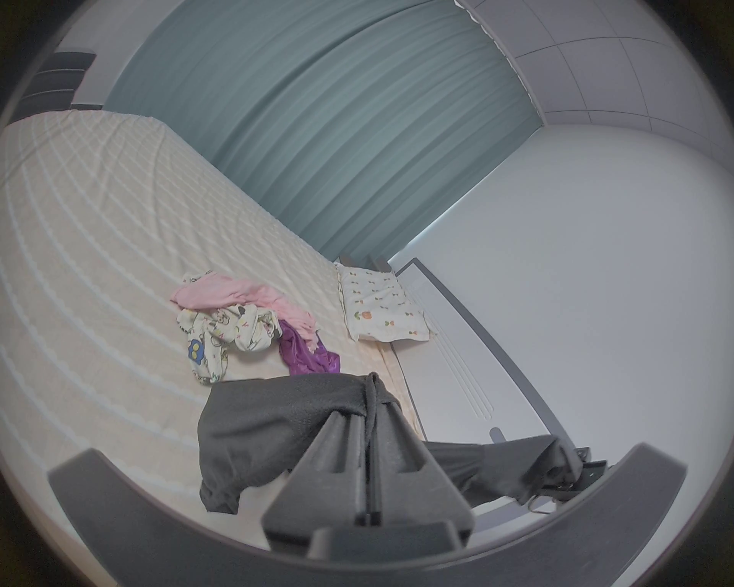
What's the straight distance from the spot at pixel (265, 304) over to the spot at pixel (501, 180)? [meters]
They're about 1.822m apart.
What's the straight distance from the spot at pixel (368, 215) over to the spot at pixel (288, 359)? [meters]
They're about 1.373m apart.
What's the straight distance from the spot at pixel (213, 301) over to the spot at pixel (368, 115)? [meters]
They're about 1.557m apart.
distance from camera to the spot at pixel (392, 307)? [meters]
I'd estimate 1.001m.
